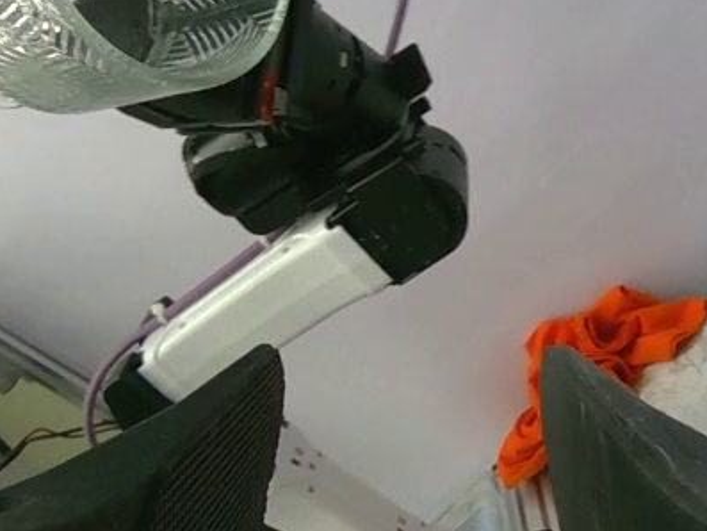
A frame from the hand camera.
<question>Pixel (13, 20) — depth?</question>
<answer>19.0 cm</answer>
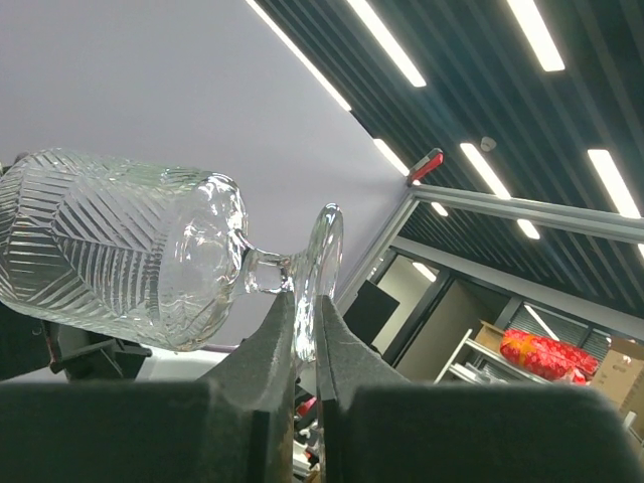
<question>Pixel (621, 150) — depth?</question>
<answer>241.5 cm</answer>
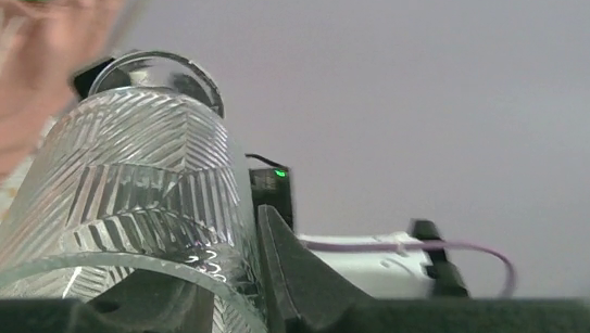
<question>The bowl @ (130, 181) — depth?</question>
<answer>9.8 cm</answer>
